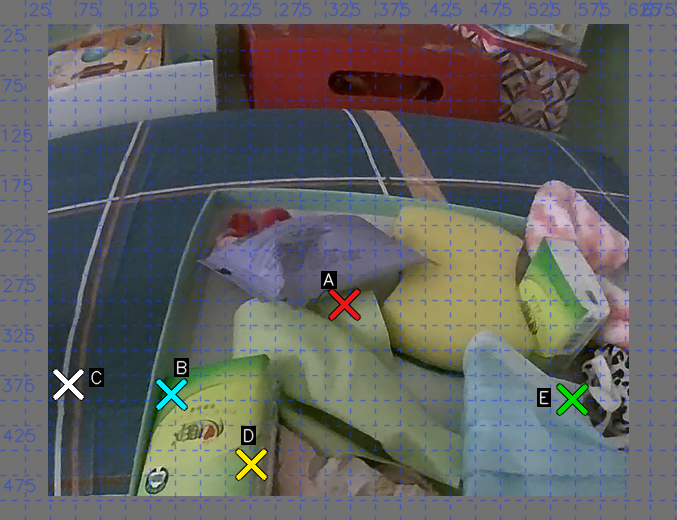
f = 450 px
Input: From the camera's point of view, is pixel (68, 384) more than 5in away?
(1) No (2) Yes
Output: (2)
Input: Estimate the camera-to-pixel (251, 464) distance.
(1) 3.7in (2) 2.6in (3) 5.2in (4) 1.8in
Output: (3)
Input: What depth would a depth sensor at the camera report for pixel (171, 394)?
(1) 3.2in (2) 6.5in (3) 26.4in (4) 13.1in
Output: (2)
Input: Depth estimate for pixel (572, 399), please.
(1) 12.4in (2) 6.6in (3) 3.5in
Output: (2)
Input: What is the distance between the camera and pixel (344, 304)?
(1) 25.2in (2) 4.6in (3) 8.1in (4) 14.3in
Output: (3)
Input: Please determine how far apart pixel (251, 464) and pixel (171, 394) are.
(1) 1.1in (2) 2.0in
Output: (2)
